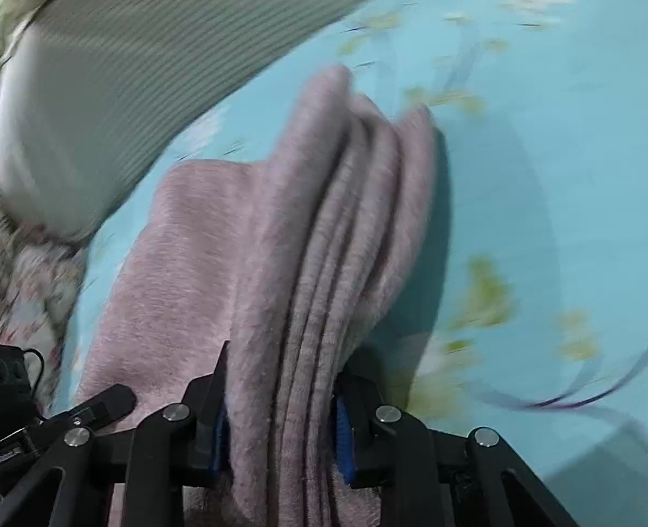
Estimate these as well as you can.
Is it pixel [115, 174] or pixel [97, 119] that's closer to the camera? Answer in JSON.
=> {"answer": "pixel [97, 119]"}
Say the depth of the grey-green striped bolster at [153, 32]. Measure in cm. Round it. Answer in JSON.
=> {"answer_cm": 31}
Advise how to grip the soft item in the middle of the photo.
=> pinch the gathered folds gently together
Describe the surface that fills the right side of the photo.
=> It is a light turquoise sheet with a yellow-green floral print.
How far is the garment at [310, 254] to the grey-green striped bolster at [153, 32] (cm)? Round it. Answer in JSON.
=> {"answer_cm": 41}
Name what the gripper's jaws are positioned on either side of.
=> a folded mauve-grey cloth
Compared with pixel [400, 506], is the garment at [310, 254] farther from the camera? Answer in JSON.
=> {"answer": true}
